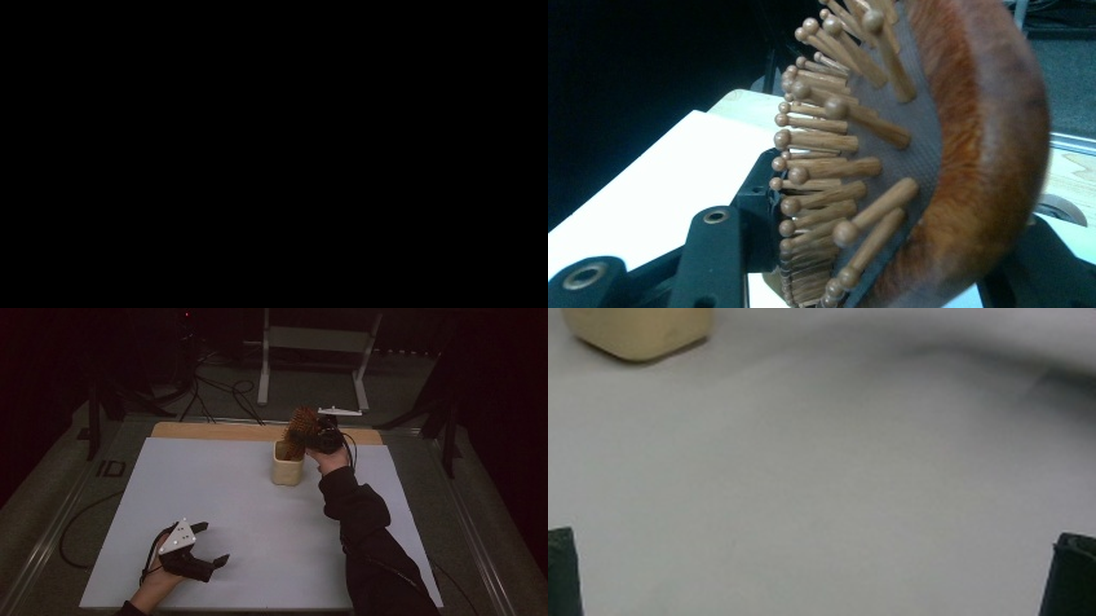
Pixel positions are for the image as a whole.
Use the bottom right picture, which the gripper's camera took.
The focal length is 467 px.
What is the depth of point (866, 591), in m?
0.186
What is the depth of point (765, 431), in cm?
26.3
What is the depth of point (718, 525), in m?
0.207
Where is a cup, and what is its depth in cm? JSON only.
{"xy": [632, 317], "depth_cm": 27.9}
